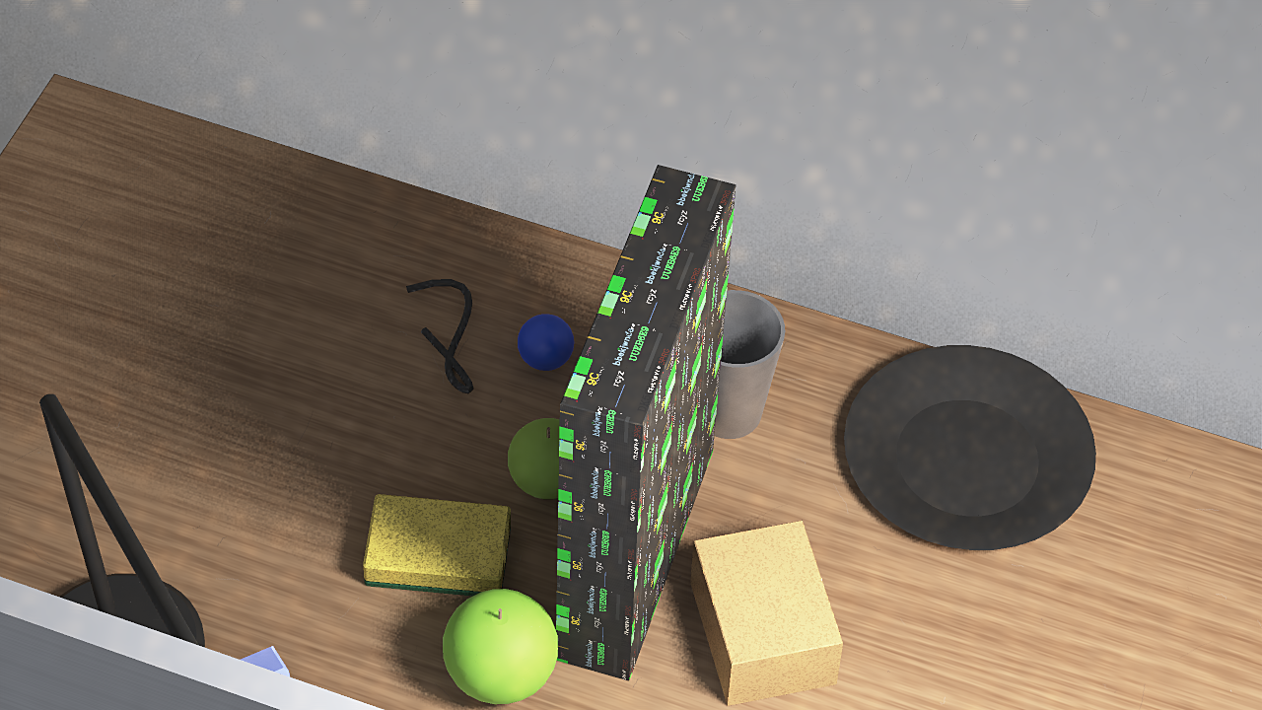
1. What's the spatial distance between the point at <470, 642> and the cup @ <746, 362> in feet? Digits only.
1.1
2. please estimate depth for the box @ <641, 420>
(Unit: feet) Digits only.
6.3
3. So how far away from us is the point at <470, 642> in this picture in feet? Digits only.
6.9
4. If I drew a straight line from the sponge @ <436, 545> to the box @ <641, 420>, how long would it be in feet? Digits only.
1.1
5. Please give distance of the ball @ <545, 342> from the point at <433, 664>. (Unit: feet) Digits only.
0.9
